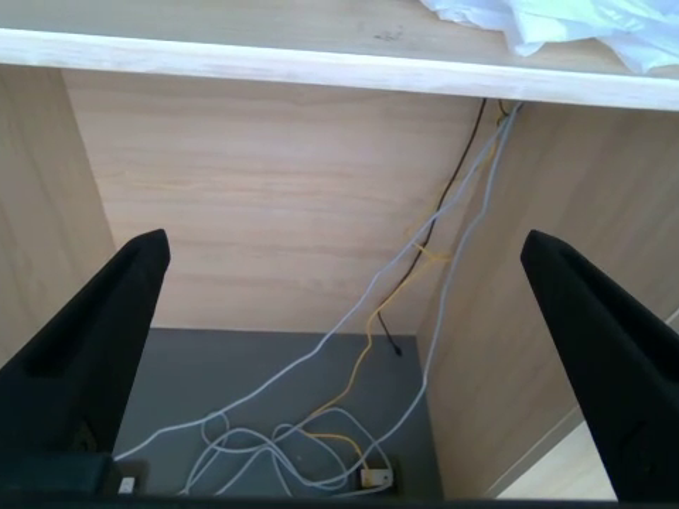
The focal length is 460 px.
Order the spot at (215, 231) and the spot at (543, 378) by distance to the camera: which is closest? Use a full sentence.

Of the spot at (543, 378) and the spot at (215, 231), the one nearer the lens is the spot at (543, 378).

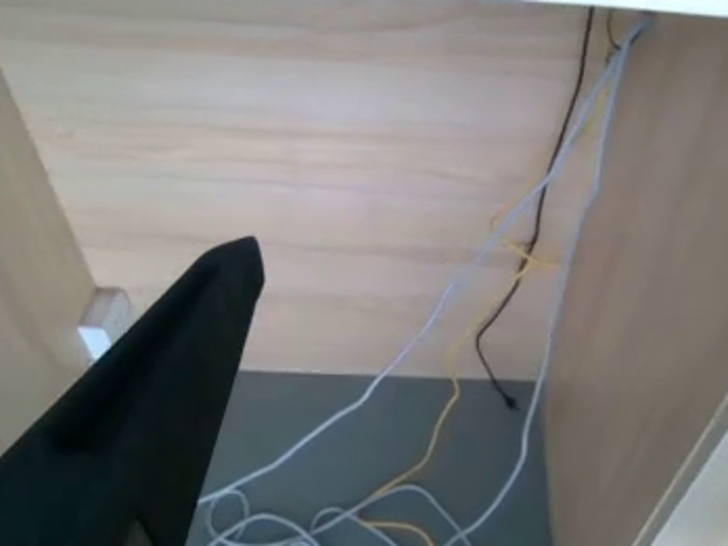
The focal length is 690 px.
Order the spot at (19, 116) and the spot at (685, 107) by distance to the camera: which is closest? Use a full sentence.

Of the spot at (685, 107) and the spot at (19, 116), the one nearer the lens is the spot at (685, 107).

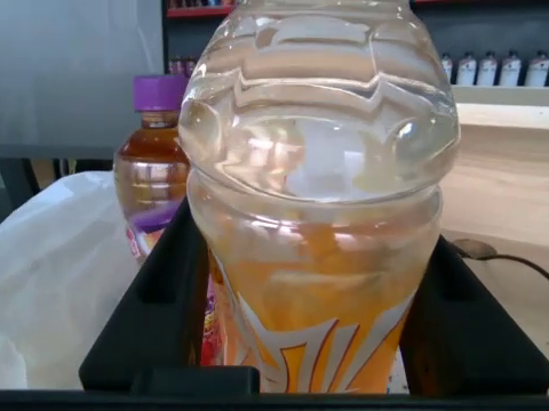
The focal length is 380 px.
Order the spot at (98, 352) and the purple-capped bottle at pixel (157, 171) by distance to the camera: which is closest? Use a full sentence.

Of the purple-capped bottle at pixel (157, 171) and the spot at (98, 352), the one nearer the lens is the spot at (98, 352).

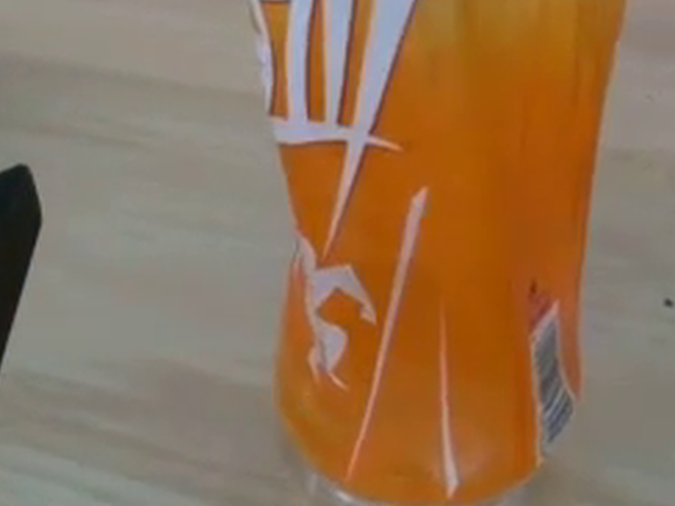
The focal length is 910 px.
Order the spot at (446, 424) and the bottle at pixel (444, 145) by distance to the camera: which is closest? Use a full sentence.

Of the bottle at pixel (444, 145) and the spot at (446, 424), the one nearer the lens is the bottle at pixel (444, 145).

